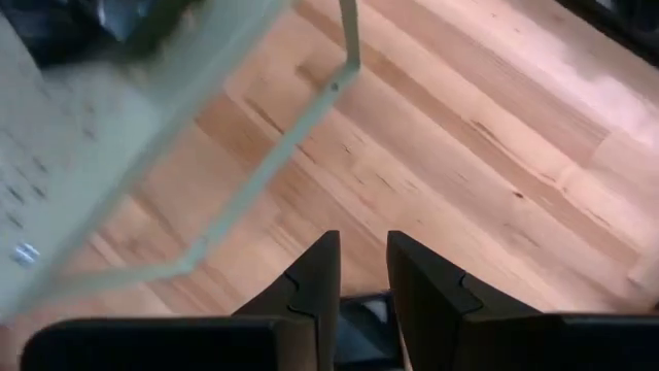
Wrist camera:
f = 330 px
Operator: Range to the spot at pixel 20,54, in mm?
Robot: 146 millimeters
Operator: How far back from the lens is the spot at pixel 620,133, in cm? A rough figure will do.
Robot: 26 centimeters
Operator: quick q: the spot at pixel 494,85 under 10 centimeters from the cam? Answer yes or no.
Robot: No
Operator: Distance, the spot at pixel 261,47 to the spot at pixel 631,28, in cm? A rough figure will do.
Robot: 30 centimeters
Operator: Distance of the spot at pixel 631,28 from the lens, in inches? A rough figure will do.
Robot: 10 inches
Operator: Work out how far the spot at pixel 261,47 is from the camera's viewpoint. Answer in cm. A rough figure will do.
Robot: 30 centimeters
